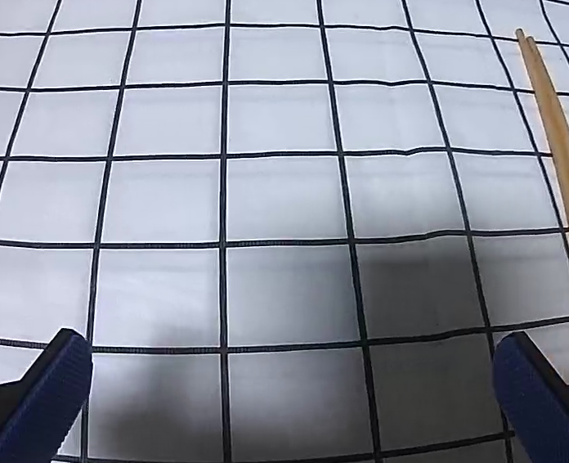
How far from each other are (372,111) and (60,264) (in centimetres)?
14.3

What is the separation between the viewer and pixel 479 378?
16.2 cm

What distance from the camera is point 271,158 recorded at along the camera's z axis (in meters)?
0.199

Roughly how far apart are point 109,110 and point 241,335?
11.4cm

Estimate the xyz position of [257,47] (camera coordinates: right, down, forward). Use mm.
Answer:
(-13, -87, 226)

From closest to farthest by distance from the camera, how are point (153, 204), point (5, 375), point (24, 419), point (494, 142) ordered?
point (24, 419) < point (5, 375) < point (153, 204) < point (494, 142)

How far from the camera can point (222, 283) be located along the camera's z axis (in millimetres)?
175

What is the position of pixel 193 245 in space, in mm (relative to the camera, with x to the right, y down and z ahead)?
(-33, 5, 181)

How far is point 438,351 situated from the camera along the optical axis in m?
0.166

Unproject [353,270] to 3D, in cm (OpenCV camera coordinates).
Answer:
(2.5, 1.4, 17.9)

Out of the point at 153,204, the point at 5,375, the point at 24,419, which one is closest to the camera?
the point at 24,419

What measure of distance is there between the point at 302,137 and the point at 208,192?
4.6 centimetres

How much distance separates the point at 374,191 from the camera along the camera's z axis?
194 millimetres

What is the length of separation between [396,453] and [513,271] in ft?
0.273

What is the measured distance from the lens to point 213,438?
15.0cm

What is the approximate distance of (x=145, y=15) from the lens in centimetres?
23.1

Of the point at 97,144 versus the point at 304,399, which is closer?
the point at 304,399

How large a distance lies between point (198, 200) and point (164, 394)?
7.4 cm

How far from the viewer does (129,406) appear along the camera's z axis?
6.02 inches

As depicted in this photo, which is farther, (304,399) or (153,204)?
(153,204)

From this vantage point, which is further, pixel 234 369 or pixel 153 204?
pixel 153 204

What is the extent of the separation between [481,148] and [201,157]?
0.120 m

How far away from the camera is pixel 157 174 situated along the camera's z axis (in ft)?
0.635
